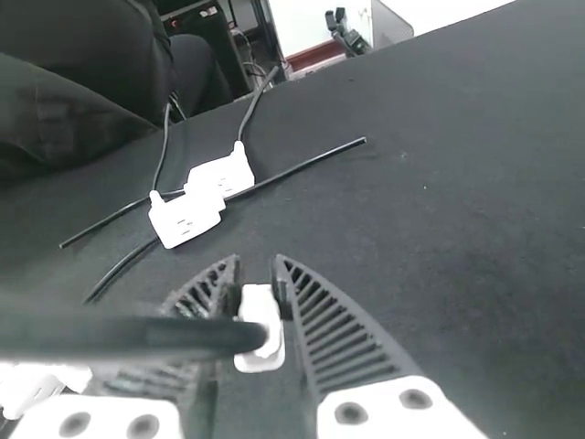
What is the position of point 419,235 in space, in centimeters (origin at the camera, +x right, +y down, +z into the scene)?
(8.6, 1.4, 27.0)

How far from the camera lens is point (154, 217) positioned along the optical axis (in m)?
0.312

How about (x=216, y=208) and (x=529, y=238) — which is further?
(x=216, y=208)

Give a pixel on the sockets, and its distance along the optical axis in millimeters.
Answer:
[200,197], 322 millimeters

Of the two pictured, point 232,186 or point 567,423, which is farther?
point 232,186

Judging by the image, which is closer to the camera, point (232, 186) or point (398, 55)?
point (232, 186)

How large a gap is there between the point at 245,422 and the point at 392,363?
0.171 metres

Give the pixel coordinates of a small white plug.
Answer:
(260,304)

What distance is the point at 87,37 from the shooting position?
41.2cm

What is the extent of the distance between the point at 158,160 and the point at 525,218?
31.8cm

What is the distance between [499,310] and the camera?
0.227 metres

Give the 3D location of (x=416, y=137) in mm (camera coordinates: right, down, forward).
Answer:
(102, -60, 327)

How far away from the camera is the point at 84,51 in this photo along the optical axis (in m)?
0.413

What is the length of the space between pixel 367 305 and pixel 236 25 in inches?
61.47

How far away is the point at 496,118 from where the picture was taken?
314mm

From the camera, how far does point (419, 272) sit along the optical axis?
254 mm

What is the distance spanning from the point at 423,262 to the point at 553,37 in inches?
9.75

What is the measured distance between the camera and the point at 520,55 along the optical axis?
13.79 inches

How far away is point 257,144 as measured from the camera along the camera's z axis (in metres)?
0.381
